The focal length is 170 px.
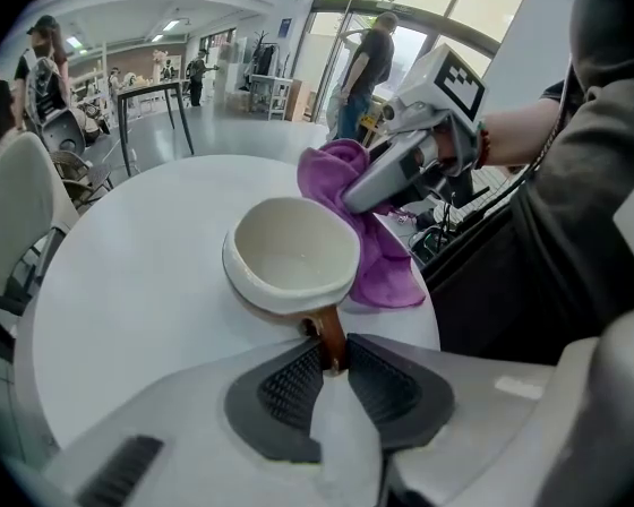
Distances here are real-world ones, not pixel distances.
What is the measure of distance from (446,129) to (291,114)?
381.5cm

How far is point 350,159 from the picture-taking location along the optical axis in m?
0.14

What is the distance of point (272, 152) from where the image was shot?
6.314 ft

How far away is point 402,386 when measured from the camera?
58 millimetres

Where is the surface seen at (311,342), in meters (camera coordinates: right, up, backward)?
(-0.004, -0.054, -0.098)

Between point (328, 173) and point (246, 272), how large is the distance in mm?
105

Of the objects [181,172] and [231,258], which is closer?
[231,258]

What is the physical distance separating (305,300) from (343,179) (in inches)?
4.15

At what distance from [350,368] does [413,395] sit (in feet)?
0.19

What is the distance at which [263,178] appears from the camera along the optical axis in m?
0.28

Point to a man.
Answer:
(365, 63)

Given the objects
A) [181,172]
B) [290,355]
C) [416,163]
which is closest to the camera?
[290,355]

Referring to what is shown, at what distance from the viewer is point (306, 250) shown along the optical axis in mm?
145

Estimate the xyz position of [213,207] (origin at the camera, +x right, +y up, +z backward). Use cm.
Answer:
(-14.2, 6.2, -21.4)

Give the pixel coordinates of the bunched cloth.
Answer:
(370, 239)

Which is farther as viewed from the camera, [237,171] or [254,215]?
[237,171]

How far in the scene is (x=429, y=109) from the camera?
9.8 cm

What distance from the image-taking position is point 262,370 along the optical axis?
65mm

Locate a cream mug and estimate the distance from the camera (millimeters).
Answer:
(291, 250), 146 millimeters

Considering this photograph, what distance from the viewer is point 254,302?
105 millimetres
